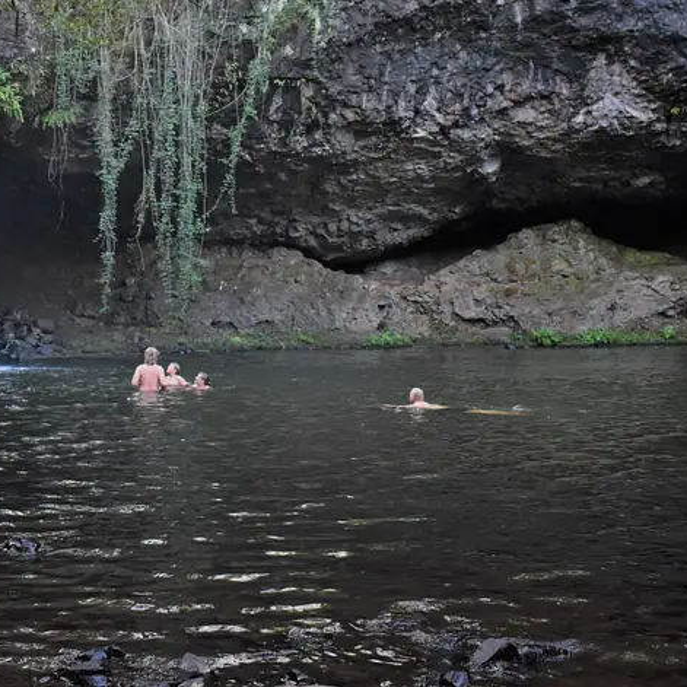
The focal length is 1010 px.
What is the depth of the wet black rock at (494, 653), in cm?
400.8
